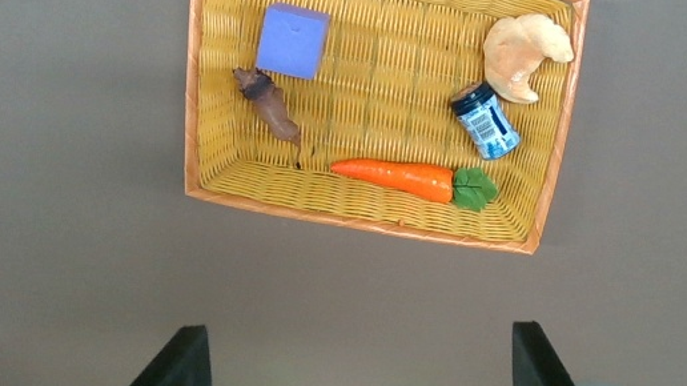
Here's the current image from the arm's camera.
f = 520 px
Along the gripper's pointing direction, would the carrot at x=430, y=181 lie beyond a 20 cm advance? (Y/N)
Y
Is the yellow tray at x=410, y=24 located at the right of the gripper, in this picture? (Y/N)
Y
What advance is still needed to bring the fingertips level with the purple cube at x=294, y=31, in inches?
~14.3 in
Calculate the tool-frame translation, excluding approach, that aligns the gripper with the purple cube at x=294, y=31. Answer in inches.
3.4 in to the left / 5.1 in up
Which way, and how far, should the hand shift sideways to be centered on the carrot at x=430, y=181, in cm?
5.2 cm to the right
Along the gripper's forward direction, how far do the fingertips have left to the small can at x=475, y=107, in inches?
~15.2 in
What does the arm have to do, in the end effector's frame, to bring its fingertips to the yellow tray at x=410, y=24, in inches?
1.2 in to the right / 5.6 in up / 16.4 in forward
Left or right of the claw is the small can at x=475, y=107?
right
